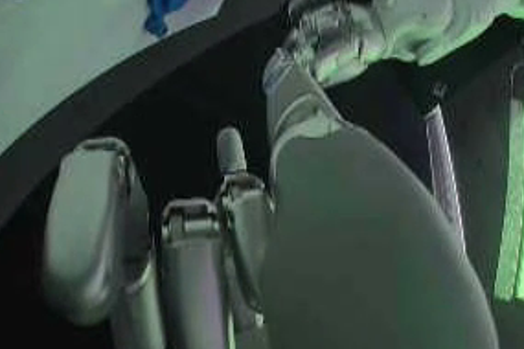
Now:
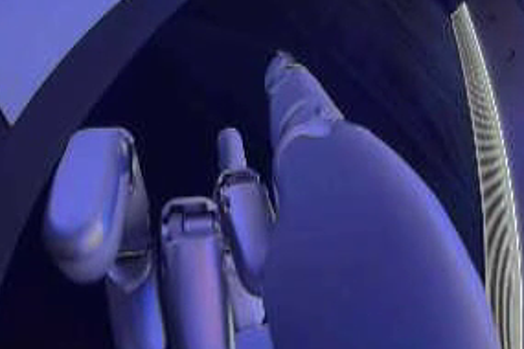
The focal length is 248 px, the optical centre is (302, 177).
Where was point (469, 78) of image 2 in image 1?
[437, 182]
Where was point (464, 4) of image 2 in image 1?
[438, 108]
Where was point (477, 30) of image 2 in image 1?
[449, 137]
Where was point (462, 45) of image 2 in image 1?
[434, 152]
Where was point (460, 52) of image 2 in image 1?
[430, 156]
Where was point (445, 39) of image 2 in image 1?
[417, 143]
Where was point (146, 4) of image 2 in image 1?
[111, 89]
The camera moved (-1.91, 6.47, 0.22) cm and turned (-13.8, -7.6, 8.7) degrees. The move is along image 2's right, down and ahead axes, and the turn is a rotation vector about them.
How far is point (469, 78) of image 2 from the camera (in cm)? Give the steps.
Match in image 1: (437, 182)
Lens distortion: too large to triangulate
Estimated depth: about 192.7 cm
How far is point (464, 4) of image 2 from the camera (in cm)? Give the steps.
Match in image 1: (438, 108)
Lens distortion: too large to triangulate
Estimated depth: about 235.3 cm
